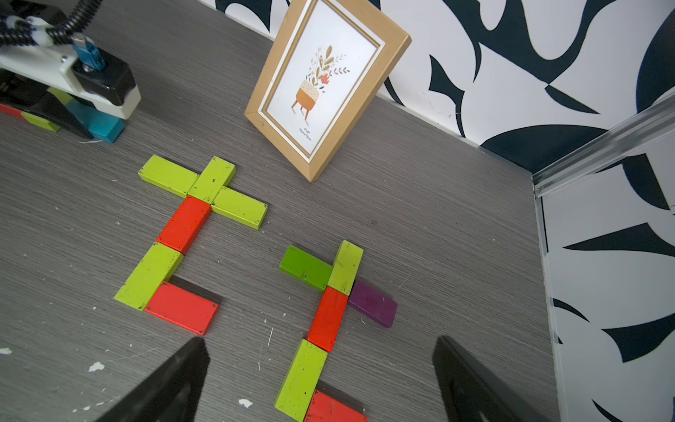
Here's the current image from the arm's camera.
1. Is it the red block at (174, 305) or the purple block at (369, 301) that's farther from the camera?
The purple block is further.
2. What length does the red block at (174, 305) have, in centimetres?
6.1 centimetres.
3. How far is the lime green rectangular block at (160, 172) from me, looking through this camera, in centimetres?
Roughly 28.6 centimetres from the viewpoint.
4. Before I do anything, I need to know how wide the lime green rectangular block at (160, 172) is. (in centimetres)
Probably around 3.3 centimetres.
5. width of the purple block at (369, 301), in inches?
Roughly 1.2 inches.
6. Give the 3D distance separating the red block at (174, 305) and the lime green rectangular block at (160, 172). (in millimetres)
Around 150 millimetres.
